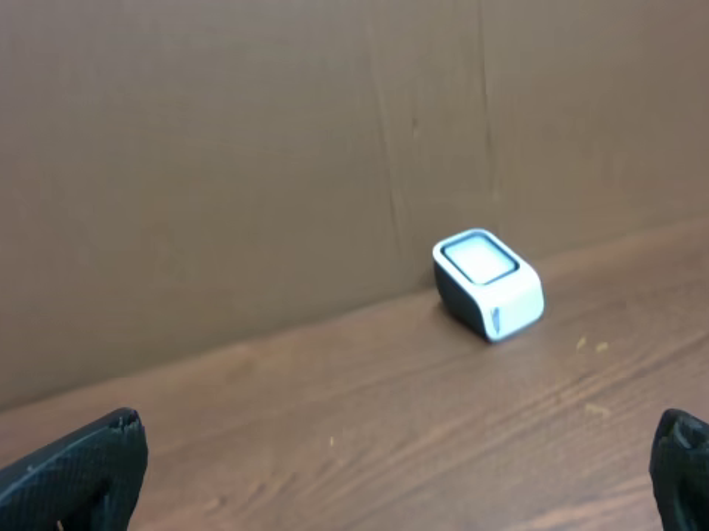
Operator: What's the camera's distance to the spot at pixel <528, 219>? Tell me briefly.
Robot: About 688 millimetres.
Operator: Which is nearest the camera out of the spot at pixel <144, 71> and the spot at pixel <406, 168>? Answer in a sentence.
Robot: The nearer one is the spot at pixel <144, 71>.
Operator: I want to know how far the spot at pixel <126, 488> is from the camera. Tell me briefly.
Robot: Close to 91 millimetres.
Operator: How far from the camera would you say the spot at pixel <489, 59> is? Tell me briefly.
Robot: Estimated at 593 millimetres.
